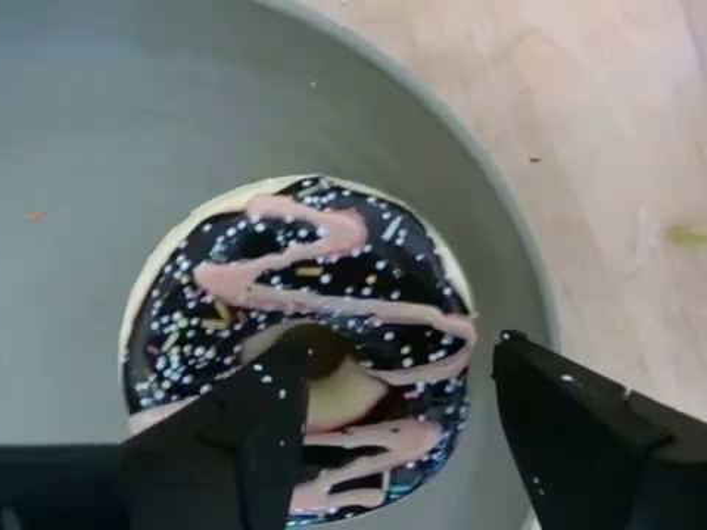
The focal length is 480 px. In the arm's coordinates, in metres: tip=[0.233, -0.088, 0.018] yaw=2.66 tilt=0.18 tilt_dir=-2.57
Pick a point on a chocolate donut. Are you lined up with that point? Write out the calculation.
Chocolate donut: pixel (310, 346)
Going straight down, the gripper lands at: (401, 348)
Error right in the image: about -0.021 m
Error up in the image: about 0.003 m
Image right, in the arm's axes = (cos(yaw), sin(yaw)) = (cos(2.66), sin(2.66)) = (-0.886, 0.463)
Image up, in the arm's axes = (-sin(yaw), cos(yaw)) = (-0.463, -0.886)
Move = error right * image right + error up * image up = -0.021 * (-0.886, 0.463) + 0.003 * (-0.463, -0.886) = (0.017, -0.012) m
Goal = tip + move = (0.233, -0.088) + (0.017, -0.012) = (0.250, -0.100) m
Distance to move = sqrt(0.017^2 + (-0.012)^2) = 0.021 m
Lined up (within 0.02 m)? 0.021 >= 0.02, so no
